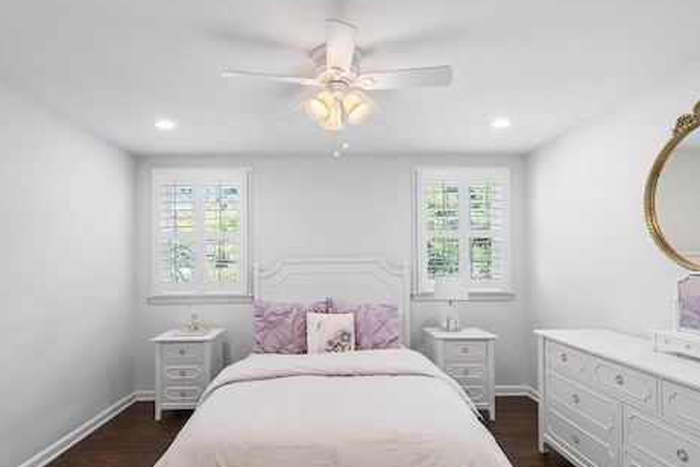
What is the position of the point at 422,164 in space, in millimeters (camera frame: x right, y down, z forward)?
(747, -701, 4253)

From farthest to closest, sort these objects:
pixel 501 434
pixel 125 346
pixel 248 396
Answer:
pixel 125 346, pixel 501 434, pixel 248 396

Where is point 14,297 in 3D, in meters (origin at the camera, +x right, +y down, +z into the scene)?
(-2.10, 0.41, 2.44)

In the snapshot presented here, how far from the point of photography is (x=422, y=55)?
7.26 feet

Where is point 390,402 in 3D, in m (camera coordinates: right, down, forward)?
(0.21, 0.87, 2.04)

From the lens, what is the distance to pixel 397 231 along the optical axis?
419 centimetres

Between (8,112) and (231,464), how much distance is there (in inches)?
97.6

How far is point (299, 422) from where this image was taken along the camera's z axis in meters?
1.82

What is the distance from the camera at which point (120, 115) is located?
3021mm

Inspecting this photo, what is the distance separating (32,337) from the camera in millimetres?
2575

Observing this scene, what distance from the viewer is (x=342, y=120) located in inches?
97.2

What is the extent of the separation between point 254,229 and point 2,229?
207cm

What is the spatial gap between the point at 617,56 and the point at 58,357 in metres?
4.04

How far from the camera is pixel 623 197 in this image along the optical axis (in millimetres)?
2873

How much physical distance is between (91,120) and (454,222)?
3.37m

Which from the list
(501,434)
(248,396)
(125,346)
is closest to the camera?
(248,396)

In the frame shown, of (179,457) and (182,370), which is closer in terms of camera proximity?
(179,457)

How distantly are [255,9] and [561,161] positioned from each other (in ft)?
9.65

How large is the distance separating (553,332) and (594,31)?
1865 mm

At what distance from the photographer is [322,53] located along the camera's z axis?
6.80ft

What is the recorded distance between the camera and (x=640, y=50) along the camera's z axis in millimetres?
2234

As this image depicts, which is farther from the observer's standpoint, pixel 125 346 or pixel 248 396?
pixel 125 346

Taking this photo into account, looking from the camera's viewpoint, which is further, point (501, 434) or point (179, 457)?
point (501, 434)
